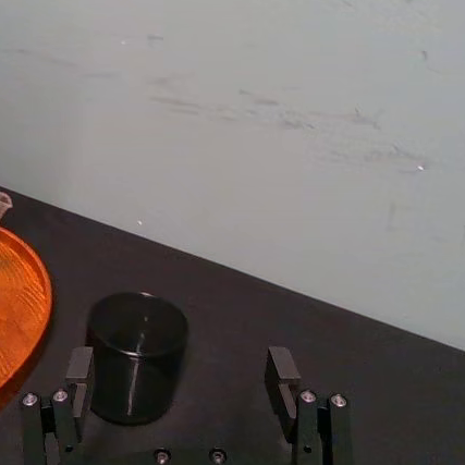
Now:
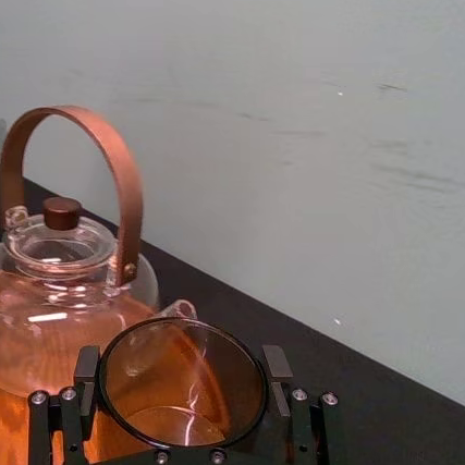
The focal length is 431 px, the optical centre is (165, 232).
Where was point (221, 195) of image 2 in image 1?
[43, 130]
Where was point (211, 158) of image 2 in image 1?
[31, 99]
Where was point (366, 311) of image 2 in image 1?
[156, 210]
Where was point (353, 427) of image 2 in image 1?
[141, 282]
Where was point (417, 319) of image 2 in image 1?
[188, 210]
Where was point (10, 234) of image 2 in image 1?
out of view
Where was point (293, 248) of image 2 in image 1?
[102, 169]
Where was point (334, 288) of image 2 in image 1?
[134, 196]
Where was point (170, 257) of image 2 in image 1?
[5, 190]
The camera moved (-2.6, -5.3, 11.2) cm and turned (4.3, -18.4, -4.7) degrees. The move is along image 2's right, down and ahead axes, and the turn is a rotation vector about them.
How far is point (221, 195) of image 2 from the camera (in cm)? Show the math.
In image 1: (43, 130)
Lens distortion: small
Without the rotation = (43, 130) rotated by (-4.3, 18.4, 4.7) degrees = (192, 163)
Shift in y = 163 − 195 = -32 px
Pixels from centre = 163 − 232 = -69 px
Depth = (focal length × move down − pixels from centre × move ahead) ÷ shift = (431 × (-5.3) − (-69) × 11.2) ÷ (-32) = (-2284.3 − (-772.8)) ÷ (-32) = -1511.5 ÷ (-32) = 47.2 cm
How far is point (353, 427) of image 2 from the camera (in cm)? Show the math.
In image 1: (141, 282)
Lens distortion: small
Without the rotation = (141, 282) rotated by (-4.3, 18.4, 4.7) degrees = (277, 321)
Shift in y = 321 − 427 = -106 px
Pixels from centre = 321 − 232 = 89 px
Depth = (focal length × move down − pixels from centre × move ahead) ÷ shift = (431 × (-5.3) − 89 × 11.2) ÷ (-106) = (-2284.3 − 996.8) ÷ (-106) = -3281.1 ÷ (-106) = 31.0 cm
